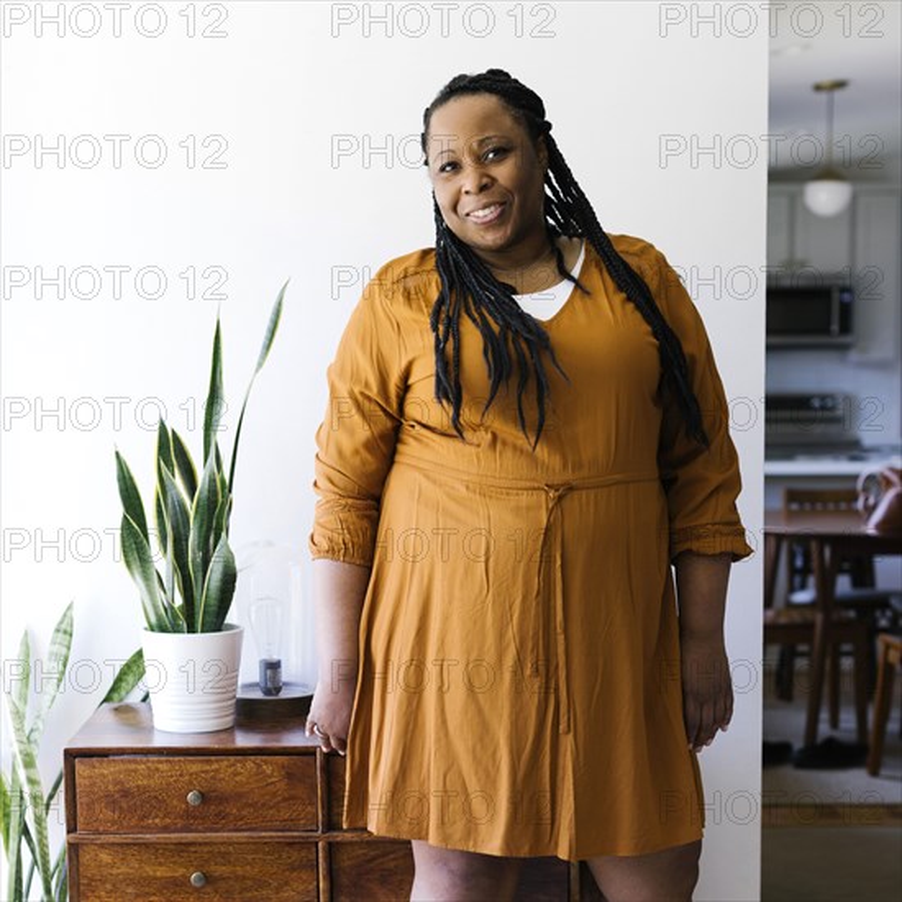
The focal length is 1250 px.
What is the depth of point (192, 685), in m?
2.066
